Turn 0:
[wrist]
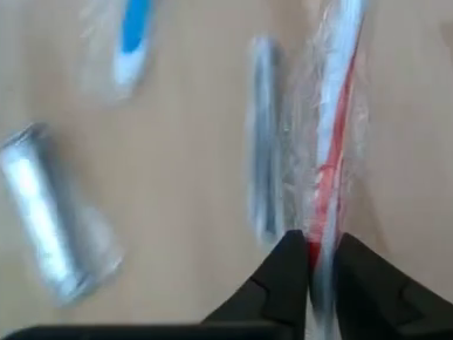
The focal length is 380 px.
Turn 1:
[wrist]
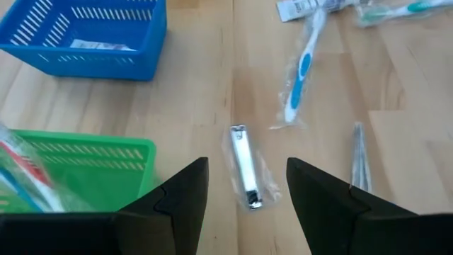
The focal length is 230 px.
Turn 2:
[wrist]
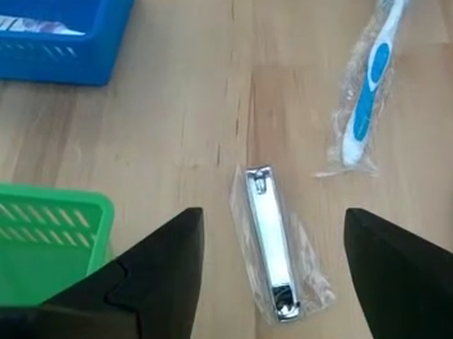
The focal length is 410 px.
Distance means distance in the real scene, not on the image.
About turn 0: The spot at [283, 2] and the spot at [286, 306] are 5.7 in apart.
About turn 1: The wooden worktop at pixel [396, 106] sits 9.4 in from the camera.
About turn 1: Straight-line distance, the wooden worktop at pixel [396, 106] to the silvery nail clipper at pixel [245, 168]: 6.9 in.
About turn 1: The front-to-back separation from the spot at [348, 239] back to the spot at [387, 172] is 5.8 in.
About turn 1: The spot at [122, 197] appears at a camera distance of 8.0 in.
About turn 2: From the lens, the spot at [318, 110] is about 9.9 in away.
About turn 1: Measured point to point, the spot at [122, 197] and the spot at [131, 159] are 1.7 in apart.
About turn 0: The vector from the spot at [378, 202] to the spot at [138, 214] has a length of 3.9 in.
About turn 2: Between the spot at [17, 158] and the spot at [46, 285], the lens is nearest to the spot at [46, 285].
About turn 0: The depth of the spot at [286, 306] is 2.5 in.
